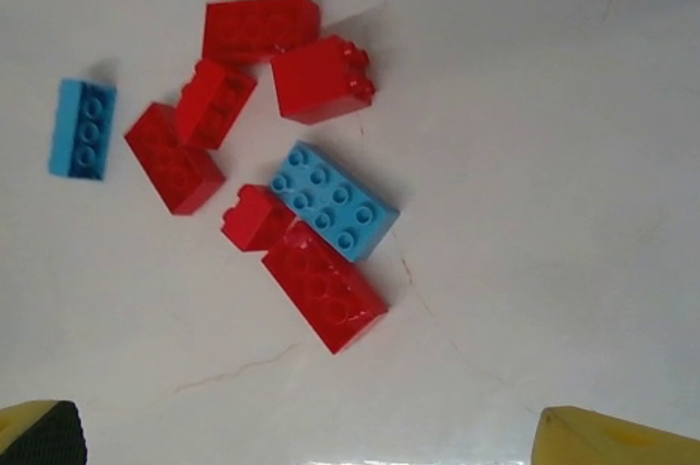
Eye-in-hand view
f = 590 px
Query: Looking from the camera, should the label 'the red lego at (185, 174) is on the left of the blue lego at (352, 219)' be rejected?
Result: no
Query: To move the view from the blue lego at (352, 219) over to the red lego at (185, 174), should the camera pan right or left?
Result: left
